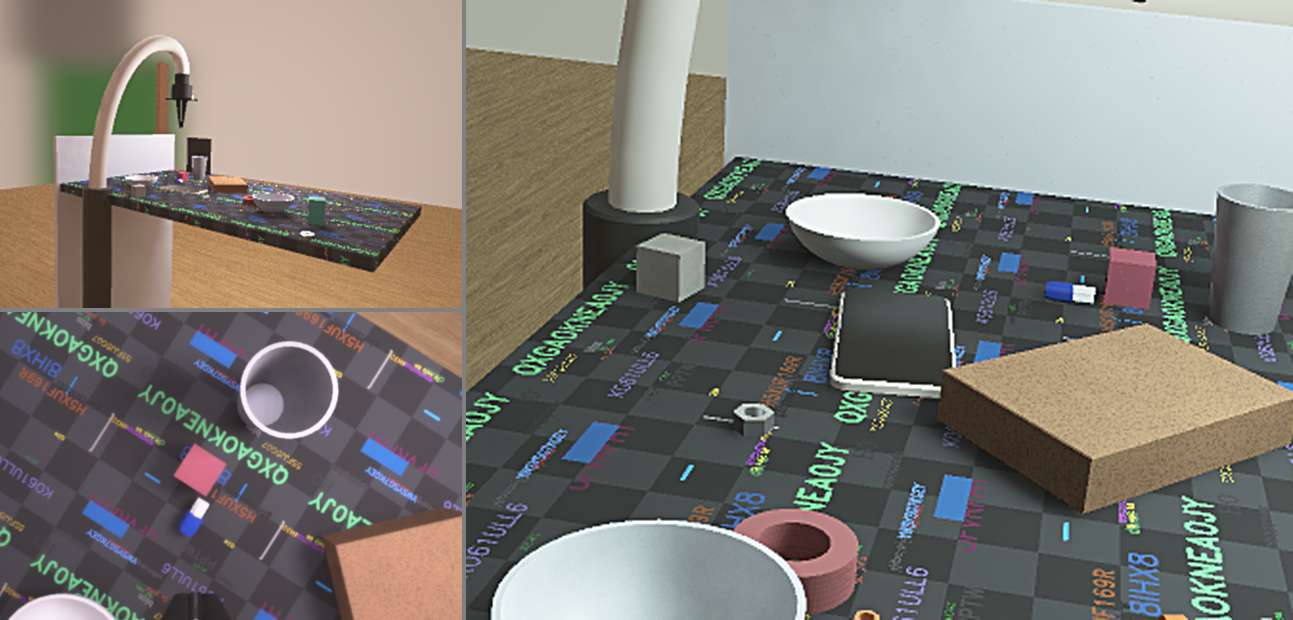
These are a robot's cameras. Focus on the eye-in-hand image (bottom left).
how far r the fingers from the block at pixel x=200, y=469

~7.2 inches.

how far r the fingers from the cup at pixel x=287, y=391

~9.0 inches.

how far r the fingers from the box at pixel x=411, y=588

~10.6 inches.

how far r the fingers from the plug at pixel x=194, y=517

~8.0 inches.

